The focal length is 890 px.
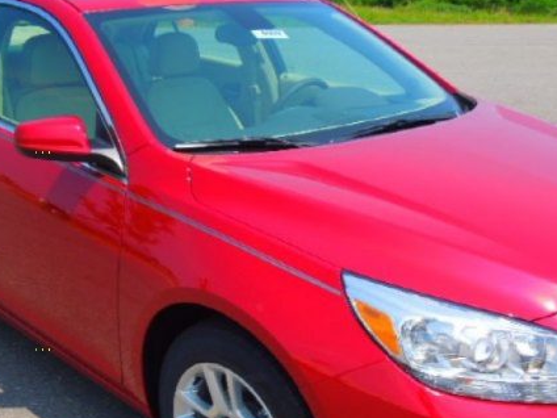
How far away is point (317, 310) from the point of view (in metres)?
2.26

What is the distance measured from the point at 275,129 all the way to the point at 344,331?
115cm

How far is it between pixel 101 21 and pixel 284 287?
153cm

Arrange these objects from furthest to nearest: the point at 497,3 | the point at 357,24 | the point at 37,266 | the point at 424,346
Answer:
the point at 497,3 → the point at 357,24 → the point at 37,266 → the point at 424,346

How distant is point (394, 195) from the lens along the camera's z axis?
2.62m

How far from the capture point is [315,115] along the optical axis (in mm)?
3327

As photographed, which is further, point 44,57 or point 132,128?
point 44,57

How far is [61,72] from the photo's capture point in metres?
3.37

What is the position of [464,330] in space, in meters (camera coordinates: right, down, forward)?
(0.45, 0.30, 2.14)

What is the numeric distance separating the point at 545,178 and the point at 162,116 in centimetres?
128

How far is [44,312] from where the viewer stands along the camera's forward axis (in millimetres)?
3379

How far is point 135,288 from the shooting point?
110 inches

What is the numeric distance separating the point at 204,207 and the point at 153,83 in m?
0.72

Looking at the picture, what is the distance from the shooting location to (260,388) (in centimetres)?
241

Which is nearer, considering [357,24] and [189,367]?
[189,367]

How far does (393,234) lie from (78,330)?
1.36 m

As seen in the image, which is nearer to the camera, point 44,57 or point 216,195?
point 216,195

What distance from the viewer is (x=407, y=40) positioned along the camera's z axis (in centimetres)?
2201

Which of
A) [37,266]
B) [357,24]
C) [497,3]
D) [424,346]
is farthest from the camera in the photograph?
[497,3]

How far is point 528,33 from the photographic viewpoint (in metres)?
25.5

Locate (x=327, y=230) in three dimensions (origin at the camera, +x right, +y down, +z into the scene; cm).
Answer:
(13, 6, 241)

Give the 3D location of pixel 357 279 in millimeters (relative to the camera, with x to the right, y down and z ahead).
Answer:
(202, 178, 2245)

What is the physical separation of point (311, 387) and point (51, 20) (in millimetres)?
1951
